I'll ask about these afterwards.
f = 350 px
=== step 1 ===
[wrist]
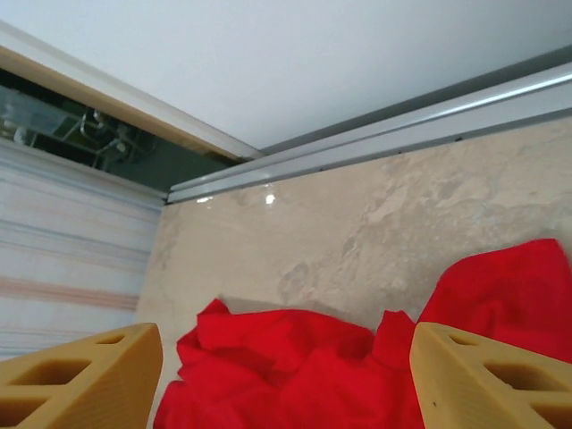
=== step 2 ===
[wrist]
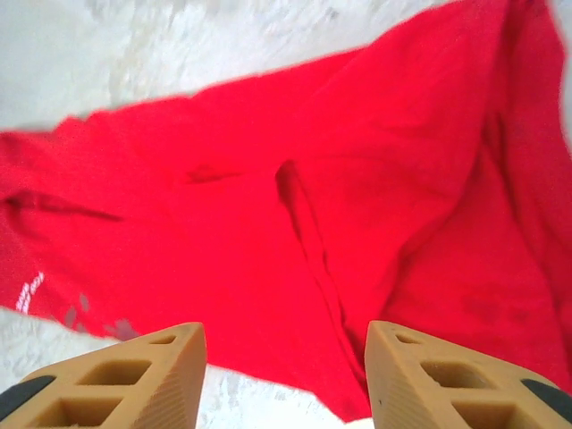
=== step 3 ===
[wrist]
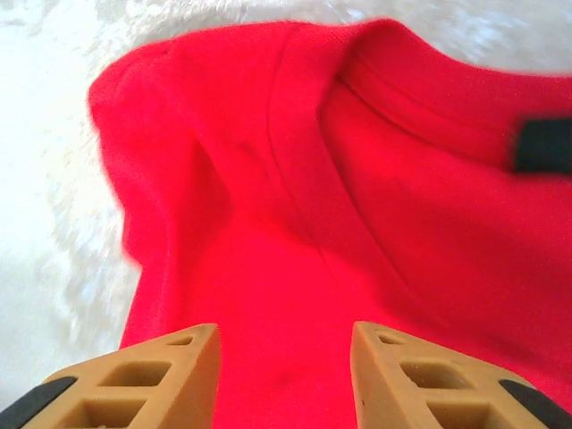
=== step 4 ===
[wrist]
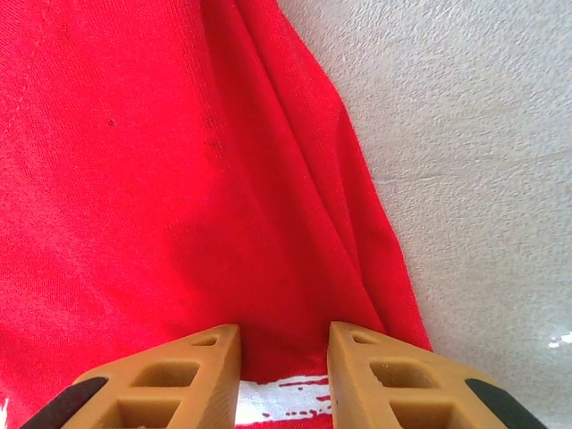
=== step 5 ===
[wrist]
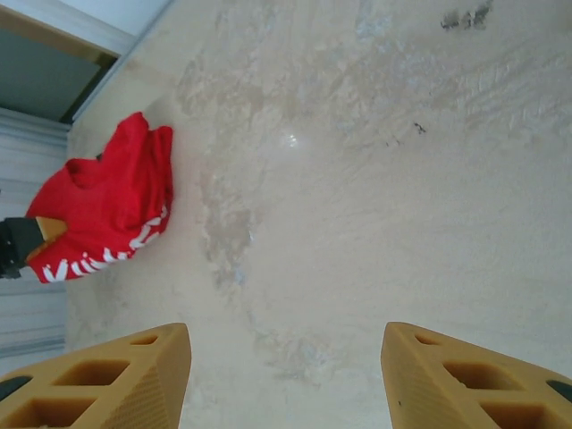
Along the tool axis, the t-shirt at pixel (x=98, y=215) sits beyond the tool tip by 33 centimetres.
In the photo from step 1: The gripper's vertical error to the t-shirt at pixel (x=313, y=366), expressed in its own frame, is 20 centimetres down.
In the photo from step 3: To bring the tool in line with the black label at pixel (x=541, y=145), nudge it right.
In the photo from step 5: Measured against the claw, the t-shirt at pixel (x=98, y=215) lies left.
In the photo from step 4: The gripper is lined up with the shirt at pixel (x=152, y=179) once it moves 3 centimetres left and 4 centimetres up.
